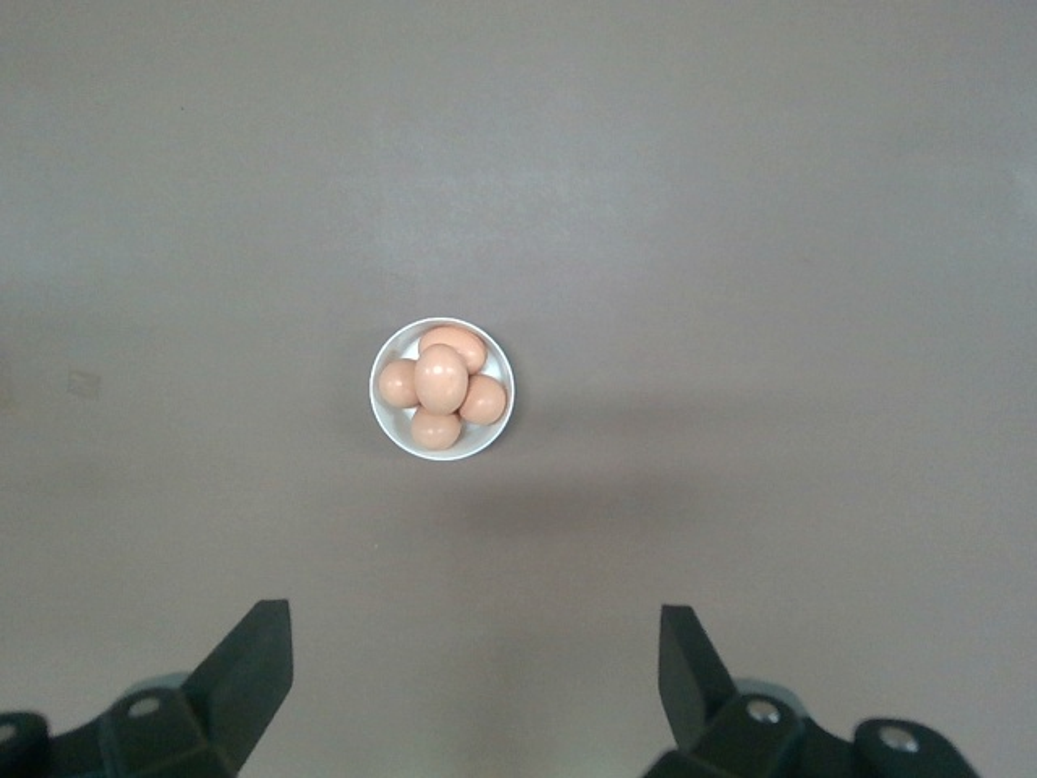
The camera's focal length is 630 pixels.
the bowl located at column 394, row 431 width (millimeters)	123
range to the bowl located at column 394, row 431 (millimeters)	531
